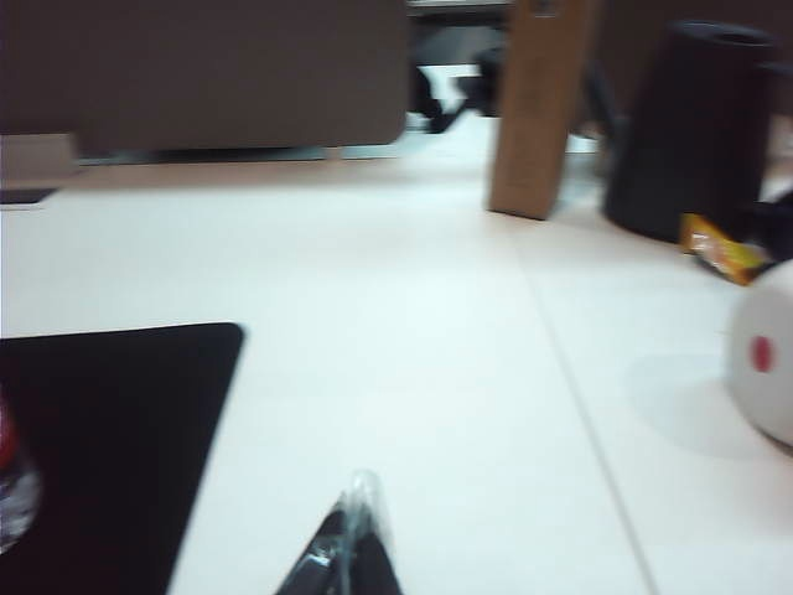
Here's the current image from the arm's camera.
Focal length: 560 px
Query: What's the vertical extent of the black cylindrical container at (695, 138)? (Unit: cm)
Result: 17.0 centimeters
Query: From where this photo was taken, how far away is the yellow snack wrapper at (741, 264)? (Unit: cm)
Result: 45.7 centimeters
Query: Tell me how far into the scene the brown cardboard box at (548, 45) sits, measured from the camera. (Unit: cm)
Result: 49.4 centimeters
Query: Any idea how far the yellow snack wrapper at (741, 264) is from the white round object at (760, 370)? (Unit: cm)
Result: 18.3 centimeters
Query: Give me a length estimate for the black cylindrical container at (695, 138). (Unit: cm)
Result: 18.8 centimeters
